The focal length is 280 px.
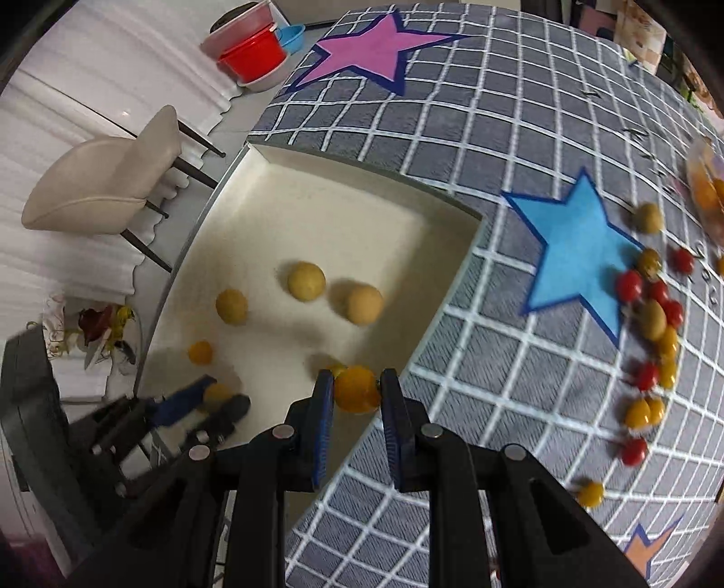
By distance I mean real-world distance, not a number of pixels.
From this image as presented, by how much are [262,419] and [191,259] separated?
15.6 centimetres

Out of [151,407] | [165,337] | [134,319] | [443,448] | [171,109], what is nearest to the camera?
[443,448]

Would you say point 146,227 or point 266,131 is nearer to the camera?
point 266,131

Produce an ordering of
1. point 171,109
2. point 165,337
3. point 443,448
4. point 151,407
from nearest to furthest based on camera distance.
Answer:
point 443,448 → point 151,407 → point 165,337 → point 171,109

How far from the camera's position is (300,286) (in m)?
0.176

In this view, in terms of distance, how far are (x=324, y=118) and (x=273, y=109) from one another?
80 millimetres

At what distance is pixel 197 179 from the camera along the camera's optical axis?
740mm

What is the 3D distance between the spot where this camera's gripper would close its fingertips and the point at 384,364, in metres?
0.050

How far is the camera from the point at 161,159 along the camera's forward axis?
59.7cm

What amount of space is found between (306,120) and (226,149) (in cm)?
120.5

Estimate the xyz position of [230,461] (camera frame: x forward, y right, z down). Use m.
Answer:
(0.066, -0.036, 0.044)

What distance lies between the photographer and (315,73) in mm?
247

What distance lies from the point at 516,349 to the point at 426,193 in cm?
11.1

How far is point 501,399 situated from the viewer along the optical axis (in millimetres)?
151

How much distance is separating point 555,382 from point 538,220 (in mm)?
110

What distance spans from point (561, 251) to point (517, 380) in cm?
9.3

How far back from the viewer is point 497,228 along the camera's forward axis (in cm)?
16.6

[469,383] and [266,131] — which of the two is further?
[266,131]

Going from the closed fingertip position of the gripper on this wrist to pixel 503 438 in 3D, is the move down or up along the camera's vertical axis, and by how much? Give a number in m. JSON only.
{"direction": "down", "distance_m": 0.046}

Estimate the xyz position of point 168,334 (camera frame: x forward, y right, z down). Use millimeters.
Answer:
(234, -189, 26)

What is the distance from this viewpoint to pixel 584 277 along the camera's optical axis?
141mm

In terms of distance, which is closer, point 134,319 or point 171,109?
point 171,109

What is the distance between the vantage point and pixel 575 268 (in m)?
0.144

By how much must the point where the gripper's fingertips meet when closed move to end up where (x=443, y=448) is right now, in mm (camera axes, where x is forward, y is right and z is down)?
(-63, 23, 2)

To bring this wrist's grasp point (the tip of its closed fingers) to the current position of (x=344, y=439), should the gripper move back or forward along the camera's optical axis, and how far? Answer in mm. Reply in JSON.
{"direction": "forward", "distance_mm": 47}

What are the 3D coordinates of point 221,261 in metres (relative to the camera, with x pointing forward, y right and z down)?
(0.234, -0.124, -0.043)

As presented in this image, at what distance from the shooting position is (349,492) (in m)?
0.171
